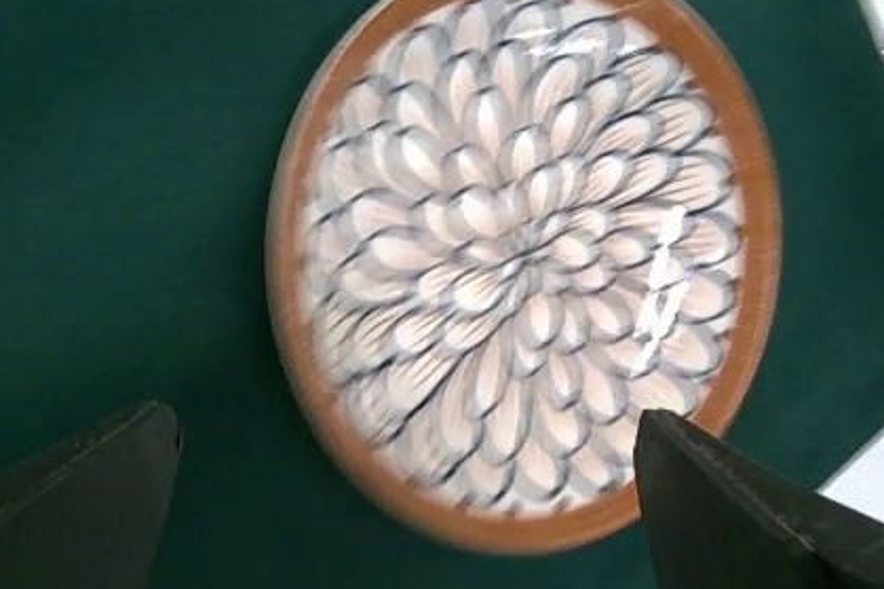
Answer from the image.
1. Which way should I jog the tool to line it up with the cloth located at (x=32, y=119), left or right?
Should be left.
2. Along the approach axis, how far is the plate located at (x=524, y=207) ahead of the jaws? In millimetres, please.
That'd be 150 millimetres.
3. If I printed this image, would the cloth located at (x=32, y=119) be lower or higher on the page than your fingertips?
In the image, the cloth located at (x=32, y=119) appears higher than the fingertips.
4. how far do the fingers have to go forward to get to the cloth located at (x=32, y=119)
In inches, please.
5 inches or so.
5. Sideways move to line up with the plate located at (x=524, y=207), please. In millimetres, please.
Just about 39 millimetres to the right.
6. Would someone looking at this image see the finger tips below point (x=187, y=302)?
Yes.
